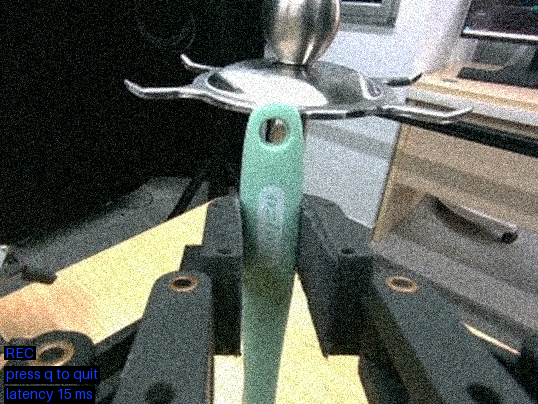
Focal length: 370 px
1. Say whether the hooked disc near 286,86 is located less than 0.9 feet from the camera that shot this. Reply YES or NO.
YES.
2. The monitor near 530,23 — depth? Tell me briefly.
Somewhere near 4.7 feet.
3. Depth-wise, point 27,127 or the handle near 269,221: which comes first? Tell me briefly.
the handle near 269,221
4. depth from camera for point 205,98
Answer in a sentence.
That's 0.5 feet.
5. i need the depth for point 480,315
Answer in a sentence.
The depth is 4.7 feet.
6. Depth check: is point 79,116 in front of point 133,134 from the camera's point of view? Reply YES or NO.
YES.
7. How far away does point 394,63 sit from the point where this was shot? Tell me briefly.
4.6 feet or so.
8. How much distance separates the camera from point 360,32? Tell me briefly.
Roughly 4.7 feet from the viewpoint.
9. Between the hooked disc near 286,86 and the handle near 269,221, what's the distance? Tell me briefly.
~0.2 feet
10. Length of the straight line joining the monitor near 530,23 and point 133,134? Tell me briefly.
About 5.5 feet apart.
